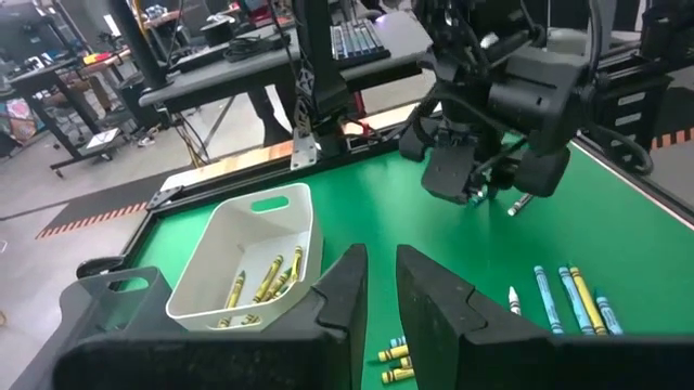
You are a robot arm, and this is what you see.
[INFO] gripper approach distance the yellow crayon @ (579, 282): 0.19 meters
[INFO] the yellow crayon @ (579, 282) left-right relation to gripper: Right
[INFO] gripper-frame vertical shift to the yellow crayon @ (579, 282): 0.13 meters down
